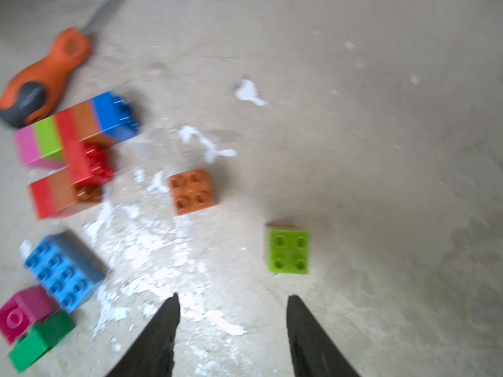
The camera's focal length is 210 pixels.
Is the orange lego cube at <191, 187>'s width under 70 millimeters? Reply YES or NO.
YES
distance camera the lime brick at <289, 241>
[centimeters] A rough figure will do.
The depth is 17 centimeters.
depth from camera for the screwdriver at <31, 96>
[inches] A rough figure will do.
Estimated at 8 inches.
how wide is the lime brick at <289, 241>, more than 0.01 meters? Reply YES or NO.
YES
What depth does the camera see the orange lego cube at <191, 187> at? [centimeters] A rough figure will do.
Looks like 17 centimeters.
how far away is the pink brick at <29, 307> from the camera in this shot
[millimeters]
Depth: 195 millimeters.
